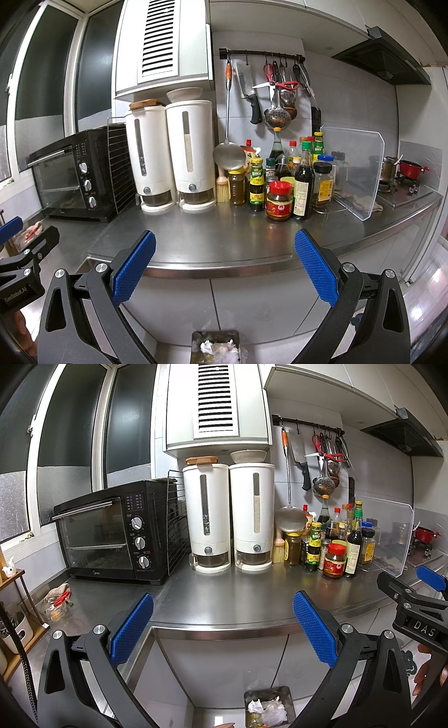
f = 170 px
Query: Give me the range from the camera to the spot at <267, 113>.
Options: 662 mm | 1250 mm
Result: 662 mm
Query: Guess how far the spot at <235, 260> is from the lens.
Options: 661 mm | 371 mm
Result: 371 mm
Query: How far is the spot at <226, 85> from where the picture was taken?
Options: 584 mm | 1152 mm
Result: 584 mm
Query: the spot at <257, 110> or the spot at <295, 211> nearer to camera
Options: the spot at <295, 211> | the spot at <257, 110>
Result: the spot at <295, 211>
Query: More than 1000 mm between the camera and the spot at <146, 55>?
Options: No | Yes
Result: No
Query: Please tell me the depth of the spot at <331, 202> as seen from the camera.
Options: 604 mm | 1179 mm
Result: 604 mm
